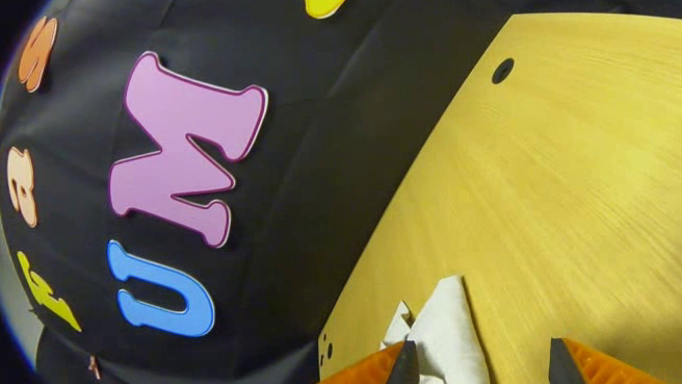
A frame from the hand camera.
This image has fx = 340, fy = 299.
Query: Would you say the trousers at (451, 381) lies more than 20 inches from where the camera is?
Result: nope
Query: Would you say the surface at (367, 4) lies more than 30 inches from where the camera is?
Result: nope
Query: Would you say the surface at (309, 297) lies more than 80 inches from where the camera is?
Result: nope
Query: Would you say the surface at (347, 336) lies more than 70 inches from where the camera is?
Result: nope
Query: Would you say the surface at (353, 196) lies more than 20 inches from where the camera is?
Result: yep
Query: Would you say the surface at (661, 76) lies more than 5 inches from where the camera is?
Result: yep
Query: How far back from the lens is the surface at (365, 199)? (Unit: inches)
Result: roughly 27.2 inches
